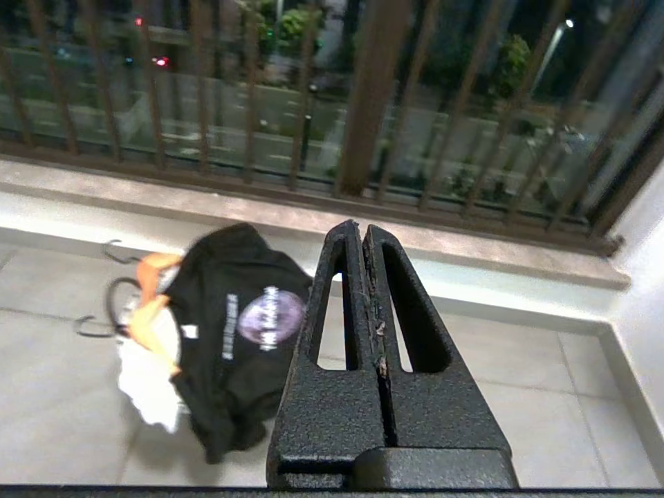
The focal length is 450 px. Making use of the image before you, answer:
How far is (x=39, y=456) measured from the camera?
1026 mm

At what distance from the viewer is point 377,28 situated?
988 millimetres

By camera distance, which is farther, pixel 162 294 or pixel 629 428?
pixel 629 428

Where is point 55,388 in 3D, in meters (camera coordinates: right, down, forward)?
(-0.710, 0.359, 1.141)

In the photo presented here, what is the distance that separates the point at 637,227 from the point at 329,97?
93.8 centimetres

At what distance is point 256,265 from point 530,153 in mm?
777

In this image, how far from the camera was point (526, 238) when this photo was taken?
1341 mm

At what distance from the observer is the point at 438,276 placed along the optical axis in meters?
1.396

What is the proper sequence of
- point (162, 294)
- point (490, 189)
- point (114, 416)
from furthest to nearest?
point (490, 189)
point (114, 416)
point (162, 294)

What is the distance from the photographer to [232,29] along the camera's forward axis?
1033 mm

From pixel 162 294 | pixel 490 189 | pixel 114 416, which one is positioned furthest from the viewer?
pixel 490 189

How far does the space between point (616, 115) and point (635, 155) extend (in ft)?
0.559

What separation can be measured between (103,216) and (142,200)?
0.547 feet

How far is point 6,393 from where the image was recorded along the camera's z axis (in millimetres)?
1116

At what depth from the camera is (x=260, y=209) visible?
51.65 inches

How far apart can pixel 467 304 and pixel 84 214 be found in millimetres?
1223

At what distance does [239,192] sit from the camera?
1.320 m

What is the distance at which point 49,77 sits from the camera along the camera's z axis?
3.732ft

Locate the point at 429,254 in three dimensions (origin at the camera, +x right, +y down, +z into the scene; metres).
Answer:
(0.282, 0.015, 1.300)

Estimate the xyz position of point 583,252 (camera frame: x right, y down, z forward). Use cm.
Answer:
(75.8, 0.9, 135.7)

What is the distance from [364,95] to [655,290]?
1.005m

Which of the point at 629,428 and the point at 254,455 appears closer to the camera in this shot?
the point at 254,455
